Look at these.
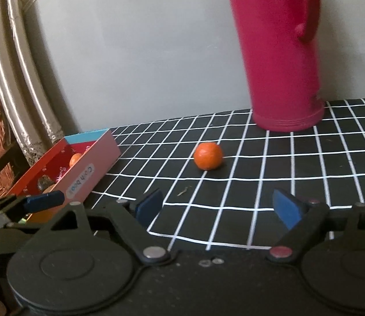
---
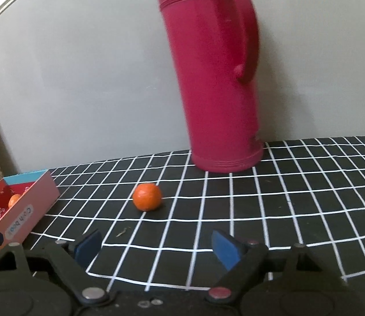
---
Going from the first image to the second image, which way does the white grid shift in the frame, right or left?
left
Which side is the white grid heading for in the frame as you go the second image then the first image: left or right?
right
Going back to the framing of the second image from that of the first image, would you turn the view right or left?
right
